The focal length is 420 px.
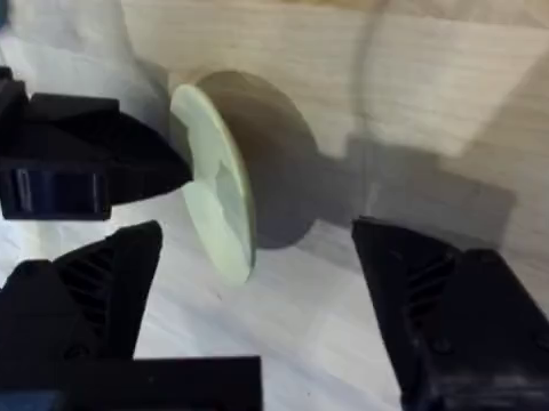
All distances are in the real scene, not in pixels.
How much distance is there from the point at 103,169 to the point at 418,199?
15.7 cm

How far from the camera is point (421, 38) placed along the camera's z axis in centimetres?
17.2

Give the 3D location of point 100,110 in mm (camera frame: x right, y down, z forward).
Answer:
(-109, -60, 257)

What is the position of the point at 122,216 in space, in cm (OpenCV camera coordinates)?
(-13.0, 0.9, 35.4)

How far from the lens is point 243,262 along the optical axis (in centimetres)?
21.5

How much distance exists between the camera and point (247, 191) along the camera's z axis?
18.5 cm

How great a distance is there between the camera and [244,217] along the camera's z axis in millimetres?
192

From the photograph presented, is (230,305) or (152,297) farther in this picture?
(152,297)

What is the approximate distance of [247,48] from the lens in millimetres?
216

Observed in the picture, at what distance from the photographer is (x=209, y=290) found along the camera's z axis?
1.083 ft

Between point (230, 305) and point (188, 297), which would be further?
point (188, 297)

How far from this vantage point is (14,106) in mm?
217

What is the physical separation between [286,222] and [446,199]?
0.306 feet

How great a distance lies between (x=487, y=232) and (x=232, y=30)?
158 mm

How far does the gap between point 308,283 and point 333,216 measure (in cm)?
5.6

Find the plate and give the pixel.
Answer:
(224, 200)

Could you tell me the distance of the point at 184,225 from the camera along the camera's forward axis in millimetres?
310

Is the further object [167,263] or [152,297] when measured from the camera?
[152,297]
